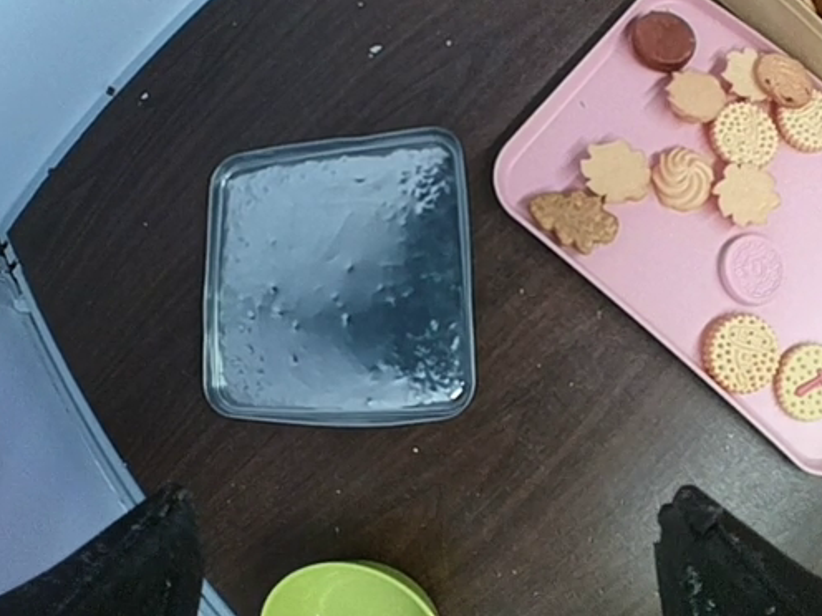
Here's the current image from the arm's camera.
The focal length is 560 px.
* **sideways offset of the green bowl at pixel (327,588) from fingertips (meters; count right as positive):** -0.062
* **the green bowl forward offset from fingertips along the approach axis (meters):** 0.117
* **in-hand camera vertical offset from the tool axis to the green bowl (meters; positive means down):** 0.234
